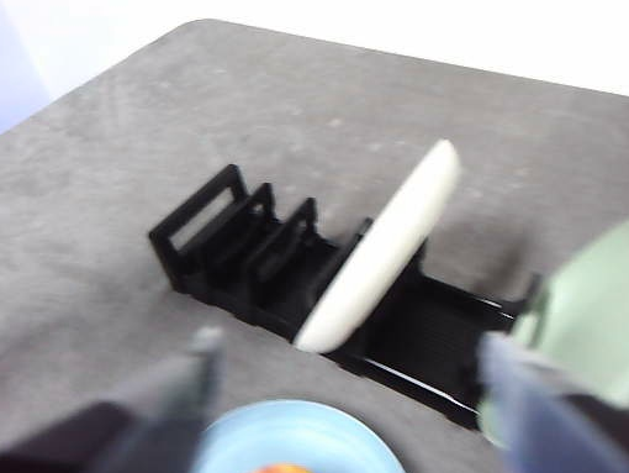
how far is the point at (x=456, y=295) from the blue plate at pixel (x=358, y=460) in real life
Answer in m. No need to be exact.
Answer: approximately 0.17m
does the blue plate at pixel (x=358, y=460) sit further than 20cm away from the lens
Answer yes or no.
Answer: yes
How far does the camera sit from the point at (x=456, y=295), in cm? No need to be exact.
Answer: approximately 50cm
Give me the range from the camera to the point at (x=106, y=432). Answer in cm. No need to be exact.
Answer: approximately 9cm
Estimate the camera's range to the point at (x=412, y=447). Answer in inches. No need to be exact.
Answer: approximately 17in
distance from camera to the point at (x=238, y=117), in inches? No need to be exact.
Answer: approximately 31in
